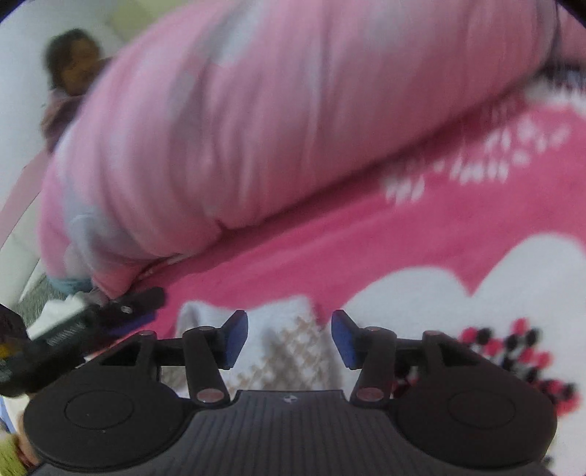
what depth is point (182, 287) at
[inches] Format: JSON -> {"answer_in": 13}
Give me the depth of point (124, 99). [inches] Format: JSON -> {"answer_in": 8}
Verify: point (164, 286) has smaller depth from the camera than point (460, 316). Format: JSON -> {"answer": false}
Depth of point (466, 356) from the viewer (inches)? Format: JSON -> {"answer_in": 3}
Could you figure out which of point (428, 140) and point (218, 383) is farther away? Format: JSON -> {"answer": "point (428, 140)"}
